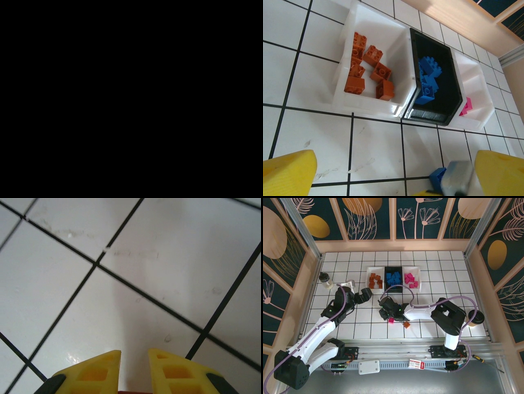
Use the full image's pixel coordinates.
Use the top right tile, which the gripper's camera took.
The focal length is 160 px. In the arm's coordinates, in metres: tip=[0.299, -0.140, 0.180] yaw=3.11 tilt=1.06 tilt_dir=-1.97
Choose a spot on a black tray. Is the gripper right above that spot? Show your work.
Black tray: pixel (442, 48)
Spot straight below the gripper: (326, 172)
Error right in the image ≈ 0.189 m
Error up in the image ≈ 0.264 m
Image right, in the arm's axes = (cos(yaw), sin(yaw)) = (cos(3.11), sin(3.11)) = (-1.000, 0.032)
Image up, in the arm's axes = (-sin(yaw), cos(yaw)) = (-0.032, -1.000)
Move = error right × image right + error up × image up = 0.189 × (-1.000, 0.032) + 0.264 × (-0.032, -1.000) = (-0.197, -0.258) m
New position = tip + move = (0.299, -0.140) + (-0.197, -0.258) = (0.102, -0.398) m
Length of the move = √((-0.197)² + (-0.258)²) = 0.325 m
Lined up (within 0.02 m)? 0.325 ≥ 0.02, so no
